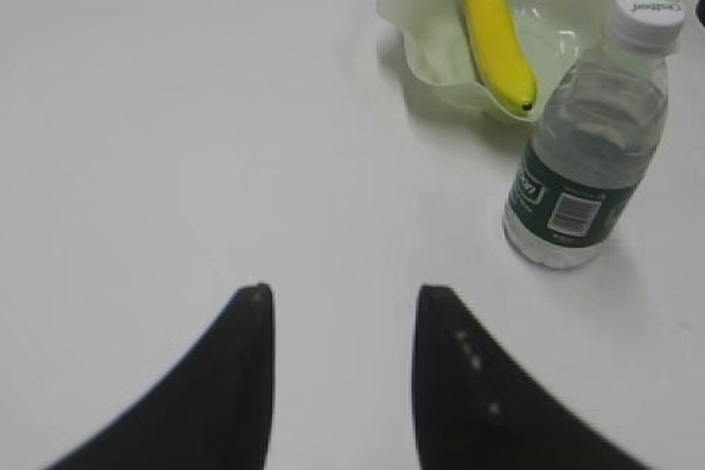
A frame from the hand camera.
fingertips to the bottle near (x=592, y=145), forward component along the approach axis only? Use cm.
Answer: 22.8 cm
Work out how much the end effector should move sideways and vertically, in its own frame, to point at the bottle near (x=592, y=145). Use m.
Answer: right by 0.127 m, down by 0.048 m
